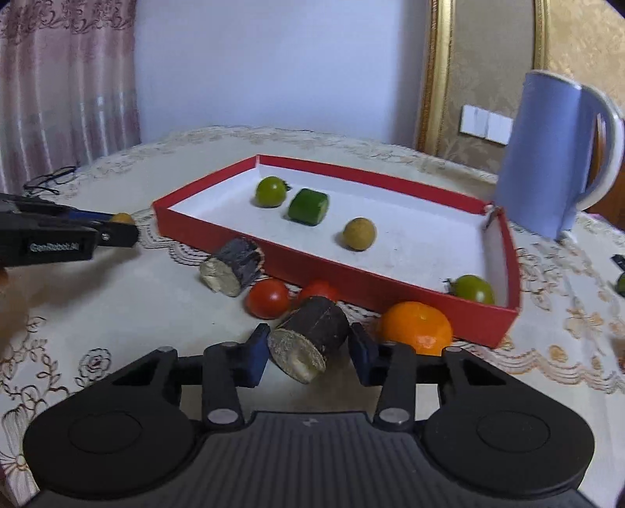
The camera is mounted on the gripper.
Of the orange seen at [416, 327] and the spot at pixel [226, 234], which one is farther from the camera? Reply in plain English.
Ranking the spot at pixel [226, 234] and the orange seen at [416, 327] by depth, the farther comes out as the spot at pixel [226, 234].

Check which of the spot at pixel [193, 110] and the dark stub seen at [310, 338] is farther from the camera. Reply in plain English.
Comparing the spot at pixel [193, 110] with the dark stub seen at [310, 338], the object at greater depth is the spot at pixel [193, 110].

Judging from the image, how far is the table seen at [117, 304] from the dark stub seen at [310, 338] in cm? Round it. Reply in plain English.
The distance from the table seen at [117, 304] to the dark stub seen at [310, 338] is 16 cm.

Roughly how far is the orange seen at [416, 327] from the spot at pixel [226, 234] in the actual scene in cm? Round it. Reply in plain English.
Measured point to point, the orange seen at [416, 327] and the spot at pixel [226, 234] are 15 cm apart.

